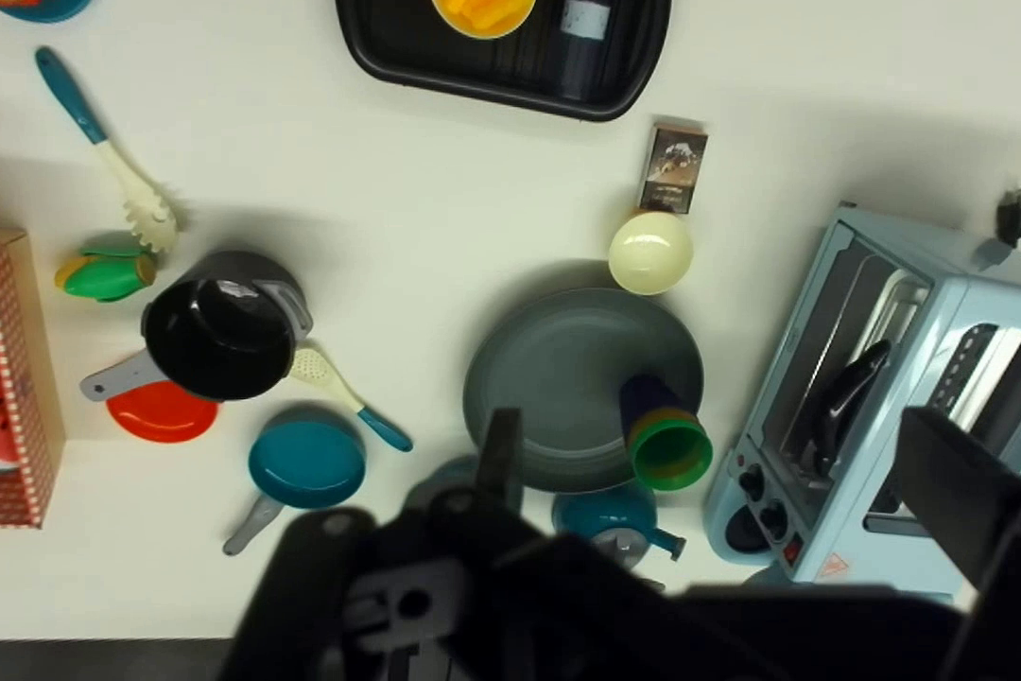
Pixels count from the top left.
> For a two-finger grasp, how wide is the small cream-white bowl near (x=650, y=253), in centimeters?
Probably around 8.2 cm.
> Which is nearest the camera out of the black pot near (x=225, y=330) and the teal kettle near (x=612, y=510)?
Closer: the black pot
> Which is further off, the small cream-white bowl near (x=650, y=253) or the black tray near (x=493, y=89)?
The small cream-white bowl is further.
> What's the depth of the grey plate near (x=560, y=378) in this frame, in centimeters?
The camera is 73.0 cm from the grey plate near (x=560, y=378).
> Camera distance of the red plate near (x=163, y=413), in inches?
26.6 in or so.
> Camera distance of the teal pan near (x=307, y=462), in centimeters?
Maybe 72.3 cm.
